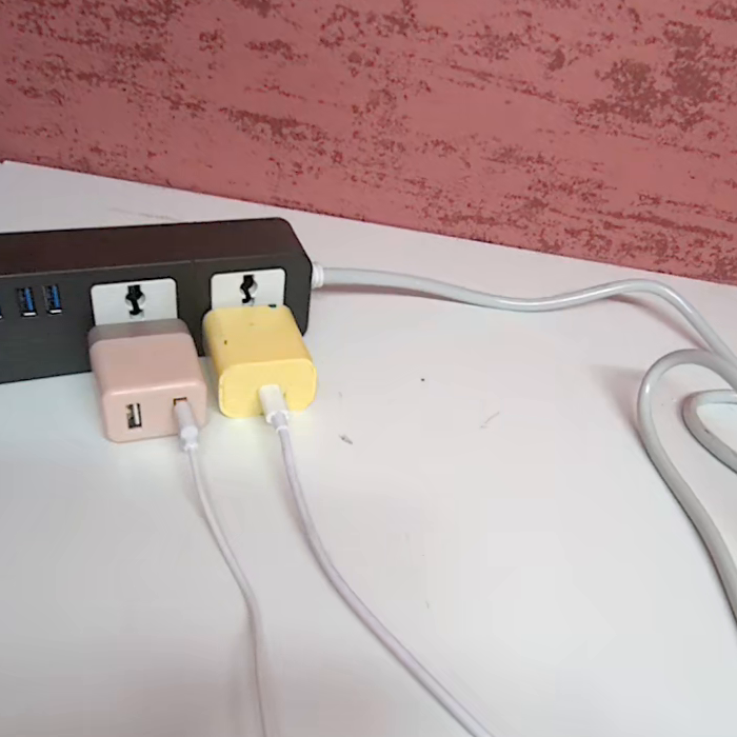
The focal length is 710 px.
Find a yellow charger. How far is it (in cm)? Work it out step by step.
Pixel: (255, 336)
Edges: (212, 364), (308, 353)
Apparent size = √((308 − 212)² + (364 − 353)²) = 97 px
True size ≈ 4.0 cm
Distance from the camera = focal length × true size / apparent size = 710 × 4.0 / 97 = 29.3 cm
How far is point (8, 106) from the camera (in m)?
0.41
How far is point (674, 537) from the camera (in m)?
0.30
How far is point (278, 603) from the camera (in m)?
0.25
